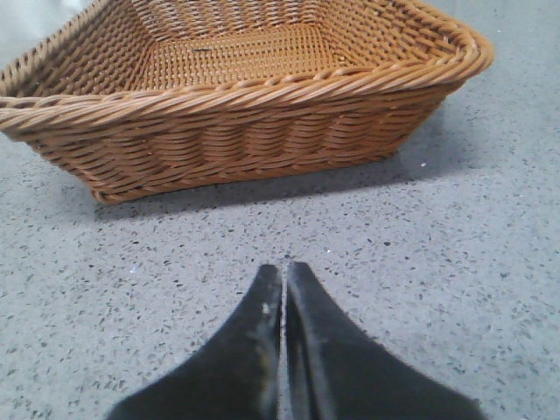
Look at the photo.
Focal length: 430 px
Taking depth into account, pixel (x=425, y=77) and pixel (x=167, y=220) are 14.1 centimetres apart.
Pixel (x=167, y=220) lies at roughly 22.3 centimetres from the camera.
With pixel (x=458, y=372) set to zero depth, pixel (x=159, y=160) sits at 6.6 centimetres.
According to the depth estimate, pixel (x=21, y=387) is 15.3 centimetres from the camera.
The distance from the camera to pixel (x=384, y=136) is 22.4 centimetres.
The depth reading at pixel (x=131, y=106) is 17.6 centimetres.
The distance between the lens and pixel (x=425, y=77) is 18.4 centimetres.
